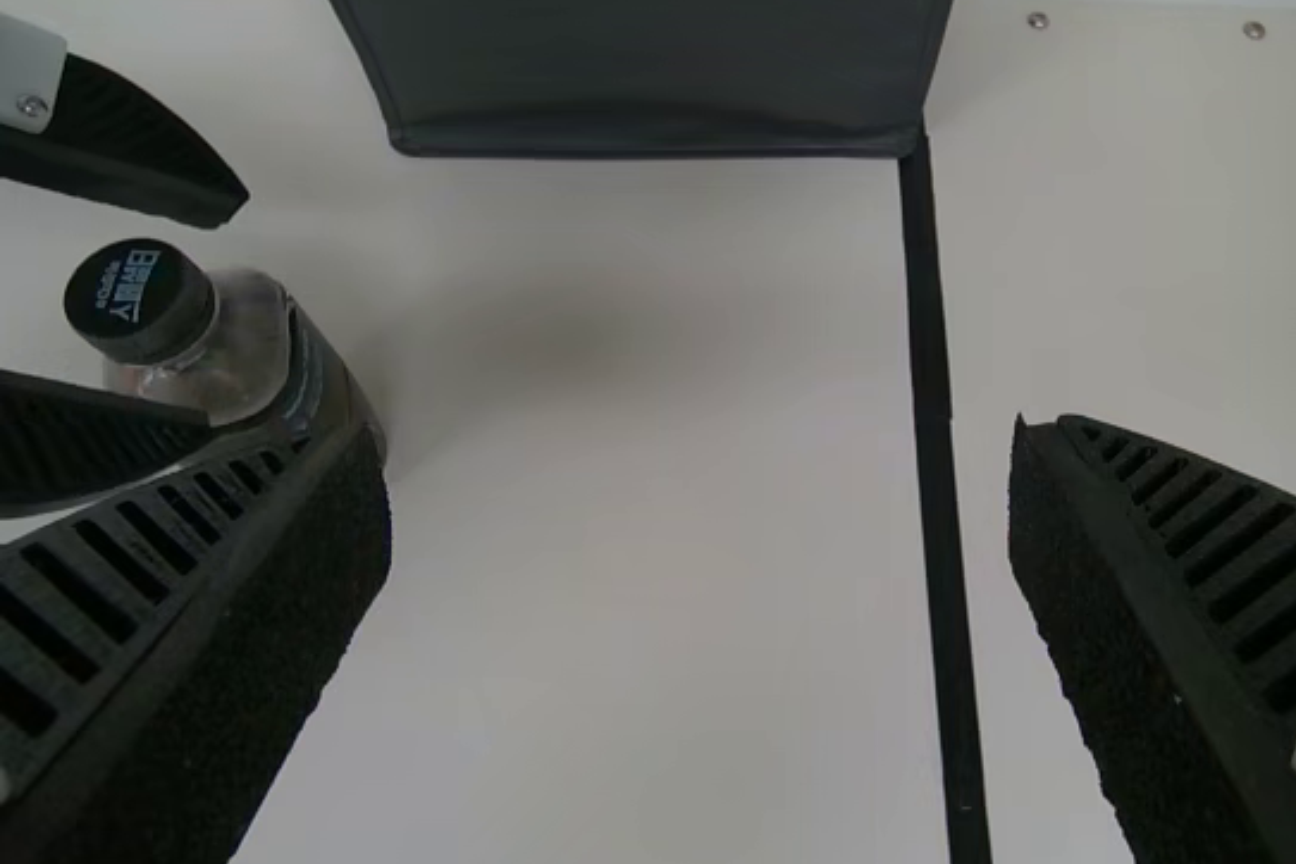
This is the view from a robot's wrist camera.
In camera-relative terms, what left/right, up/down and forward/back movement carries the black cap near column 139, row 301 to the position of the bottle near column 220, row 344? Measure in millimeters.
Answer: 10 mm right, 13 mm down, 28 mm forward
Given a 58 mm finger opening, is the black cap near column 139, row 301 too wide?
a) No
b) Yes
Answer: a
